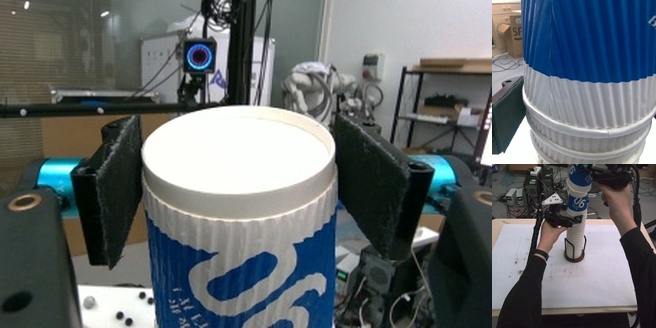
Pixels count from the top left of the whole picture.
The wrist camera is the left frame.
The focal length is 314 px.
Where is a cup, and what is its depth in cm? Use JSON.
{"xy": [239, 213], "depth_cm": 7.7}
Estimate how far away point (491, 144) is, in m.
1.332
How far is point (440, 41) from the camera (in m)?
2.774
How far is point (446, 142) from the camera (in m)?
2.812
